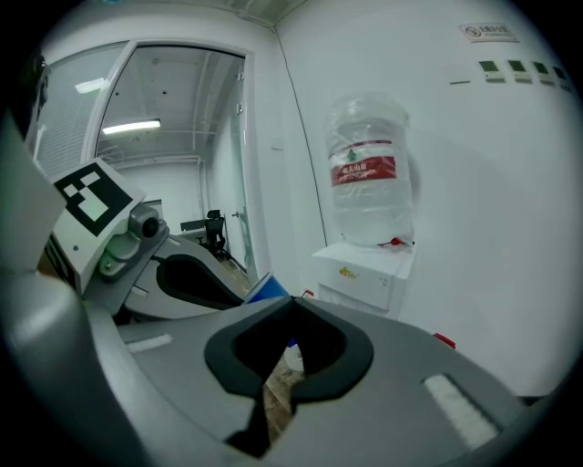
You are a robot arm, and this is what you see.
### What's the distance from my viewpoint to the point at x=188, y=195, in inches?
131.6 inches.

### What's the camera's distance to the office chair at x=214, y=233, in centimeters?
277.6 centimeters.

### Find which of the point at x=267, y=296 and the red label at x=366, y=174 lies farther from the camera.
The red label at x=366, y=174.

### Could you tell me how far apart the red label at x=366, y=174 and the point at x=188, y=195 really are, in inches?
177.4 inches.

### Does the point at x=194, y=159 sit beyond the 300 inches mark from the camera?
No.

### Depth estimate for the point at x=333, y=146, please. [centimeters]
35.6 centimeters.

